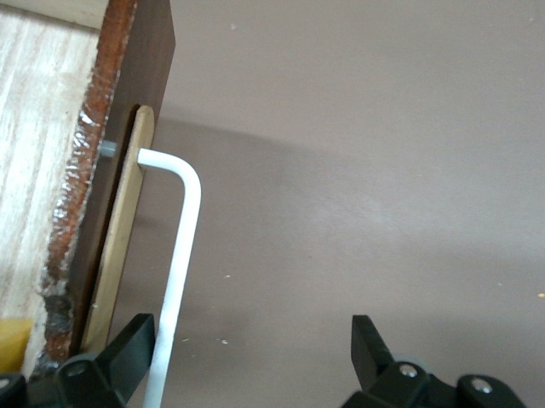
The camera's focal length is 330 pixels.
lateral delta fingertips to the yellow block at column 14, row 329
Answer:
left by 10.4 cm
